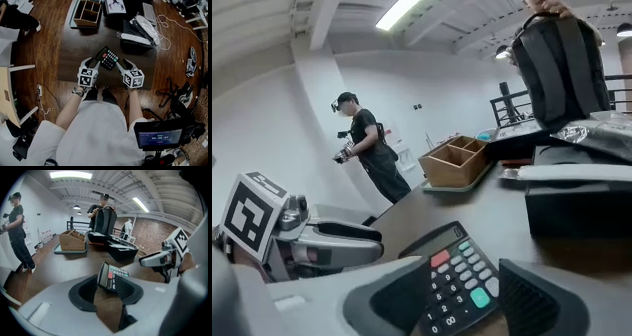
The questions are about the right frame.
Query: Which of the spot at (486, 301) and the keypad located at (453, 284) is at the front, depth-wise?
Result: Should be the spot at (486, 301).
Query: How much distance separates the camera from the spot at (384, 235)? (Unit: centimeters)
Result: The spot at (384, 235) sits about 42.7 cm away.
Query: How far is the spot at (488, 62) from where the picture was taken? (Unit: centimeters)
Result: The camera is 468.7 cm from the spot at (488, 62).
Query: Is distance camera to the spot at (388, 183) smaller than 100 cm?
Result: no
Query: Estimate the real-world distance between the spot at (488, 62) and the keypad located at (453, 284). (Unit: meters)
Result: Approximately 6.516 m.
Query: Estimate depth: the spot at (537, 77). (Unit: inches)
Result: That's 15.1 in.
